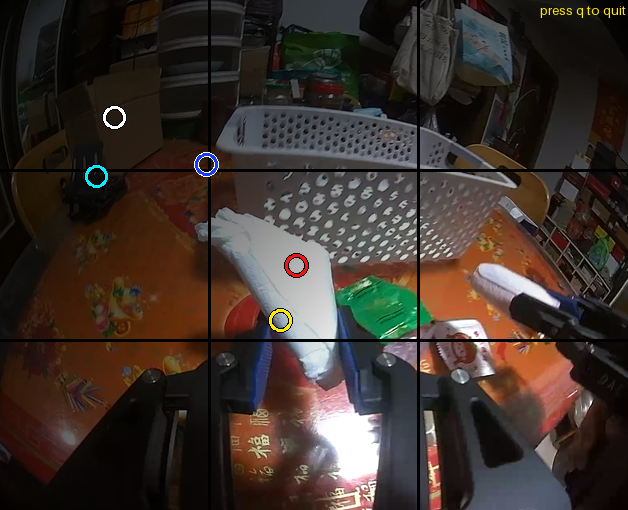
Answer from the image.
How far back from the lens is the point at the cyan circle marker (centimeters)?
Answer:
25.6 centimetres.
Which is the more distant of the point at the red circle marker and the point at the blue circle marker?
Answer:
The point at the blue circle marker.
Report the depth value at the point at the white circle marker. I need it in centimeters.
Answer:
29.7 centimetres.
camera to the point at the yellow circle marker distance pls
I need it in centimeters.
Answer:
9.0 centimetres.
